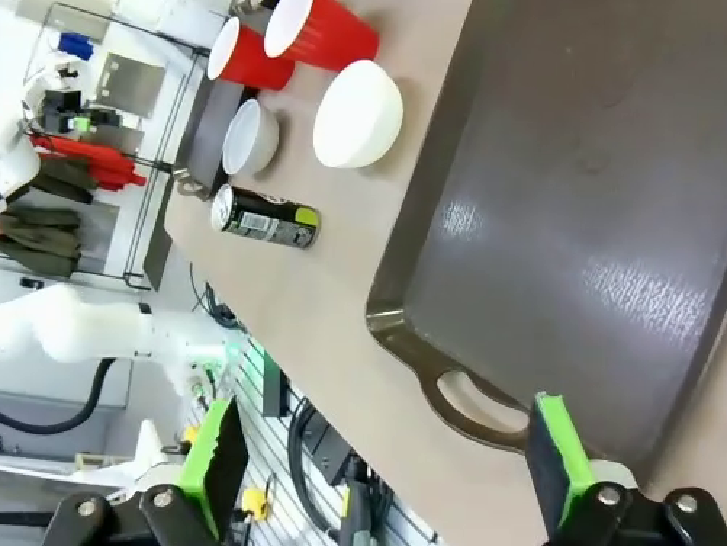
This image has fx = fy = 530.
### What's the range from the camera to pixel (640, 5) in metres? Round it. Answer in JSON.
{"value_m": 0.31}

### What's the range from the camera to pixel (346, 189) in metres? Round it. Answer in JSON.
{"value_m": 0.57}

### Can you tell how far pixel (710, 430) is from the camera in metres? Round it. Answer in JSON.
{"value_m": 0.24}

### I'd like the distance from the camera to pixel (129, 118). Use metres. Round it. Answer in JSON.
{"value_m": 4.04}

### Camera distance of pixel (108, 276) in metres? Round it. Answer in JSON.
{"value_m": 4.40}

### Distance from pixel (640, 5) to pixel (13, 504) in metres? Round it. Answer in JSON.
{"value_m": 1.21}

